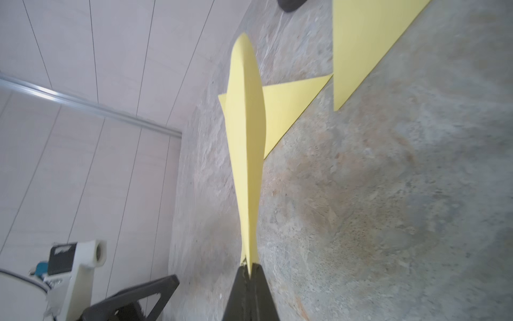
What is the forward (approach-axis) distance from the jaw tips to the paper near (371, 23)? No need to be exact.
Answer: 137 mm
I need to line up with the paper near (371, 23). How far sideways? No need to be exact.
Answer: 108 mm to the right
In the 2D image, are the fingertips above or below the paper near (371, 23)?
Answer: below
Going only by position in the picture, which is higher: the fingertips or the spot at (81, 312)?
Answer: the fingertips
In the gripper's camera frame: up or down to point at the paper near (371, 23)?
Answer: up
